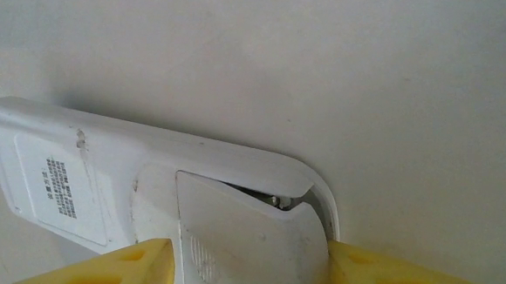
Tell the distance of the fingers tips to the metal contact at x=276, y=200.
It's 2.1cm.
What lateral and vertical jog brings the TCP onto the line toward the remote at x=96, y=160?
Go 5.0cm left and 1.3cm up.
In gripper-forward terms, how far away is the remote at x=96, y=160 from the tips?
Close to 2.9cm.
